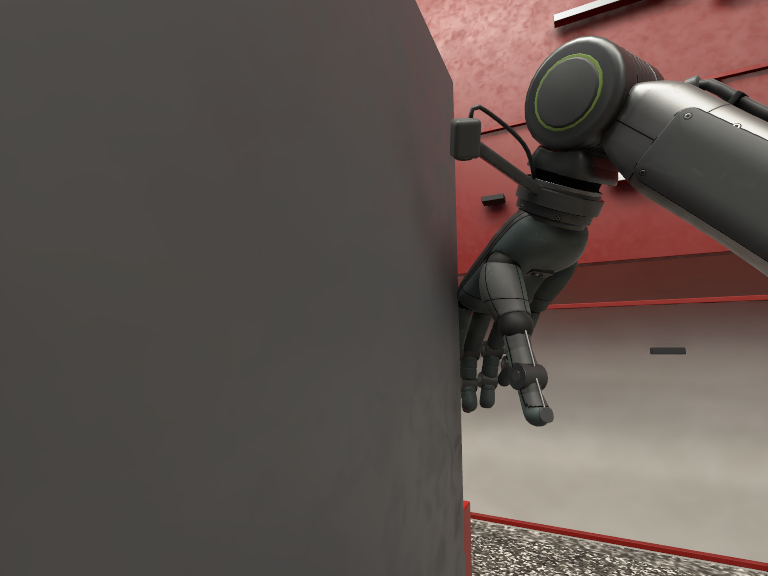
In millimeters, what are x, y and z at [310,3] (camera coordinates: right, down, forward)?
(-35, -136, 192)

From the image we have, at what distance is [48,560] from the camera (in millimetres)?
85

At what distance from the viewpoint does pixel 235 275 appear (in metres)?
0.14

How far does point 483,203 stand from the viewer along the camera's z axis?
58.64 inches

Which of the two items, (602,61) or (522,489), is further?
(522,489)

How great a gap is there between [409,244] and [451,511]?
0.733 feet

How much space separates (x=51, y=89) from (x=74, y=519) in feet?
0.32

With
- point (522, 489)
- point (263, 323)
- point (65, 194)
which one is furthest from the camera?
point (522, 489)

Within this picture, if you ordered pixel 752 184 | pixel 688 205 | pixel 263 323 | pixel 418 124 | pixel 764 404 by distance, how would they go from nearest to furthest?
pixel 263 323 → pixel 752 184 → pixel 688 205 → pixel 418 124 → pixel 764 404

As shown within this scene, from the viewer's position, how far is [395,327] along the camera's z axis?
0.837ft

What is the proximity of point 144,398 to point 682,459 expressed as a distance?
1894 mm

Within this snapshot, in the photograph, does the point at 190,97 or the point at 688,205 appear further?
the point at 688,205

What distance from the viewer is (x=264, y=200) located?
0.503 feet

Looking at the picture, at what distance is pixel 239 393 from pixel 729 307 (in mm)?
1896

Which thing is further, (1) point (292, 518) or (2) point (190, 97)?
(1) point (292, 518)

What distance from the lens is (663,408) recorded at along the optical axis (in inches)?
60.09

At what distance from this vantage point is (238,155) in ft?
0.47

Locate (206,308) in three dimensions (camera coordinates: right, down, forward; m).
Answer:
(-0.056, 0.006, 0.126)

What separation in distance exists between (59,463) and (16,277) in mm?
41

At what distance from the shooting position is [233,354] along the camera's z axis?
135 millimetres

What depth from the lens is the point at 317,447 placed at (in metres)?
0.17

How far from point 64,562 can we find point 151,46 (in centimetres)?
13.2

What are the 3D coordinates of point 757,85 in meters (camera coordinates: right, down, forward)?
(1.130, -0.613, 1.216)
